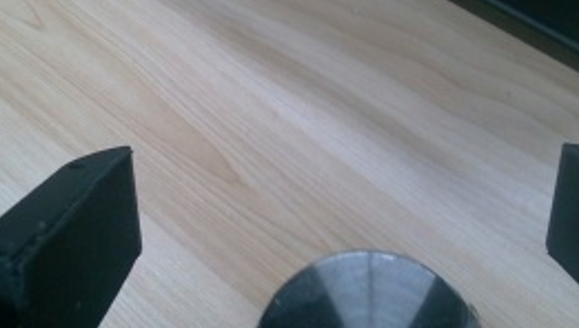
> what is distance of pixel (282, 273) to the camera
Close to 22.8 centimeters.
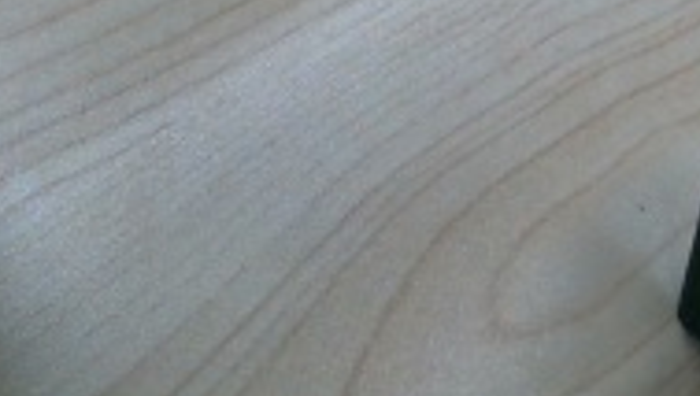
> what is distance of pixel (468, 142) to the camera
Close to 12.7 centimeters.
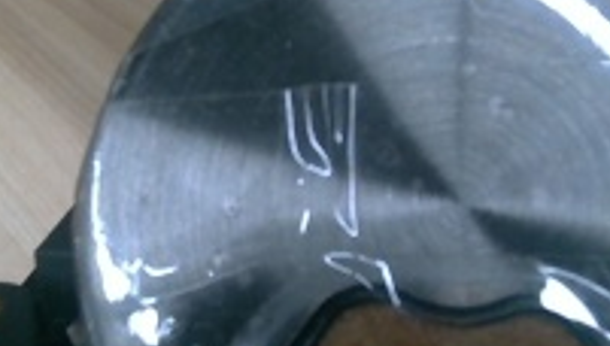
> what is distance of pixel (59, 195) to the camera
Close to 27.5 centimeters.
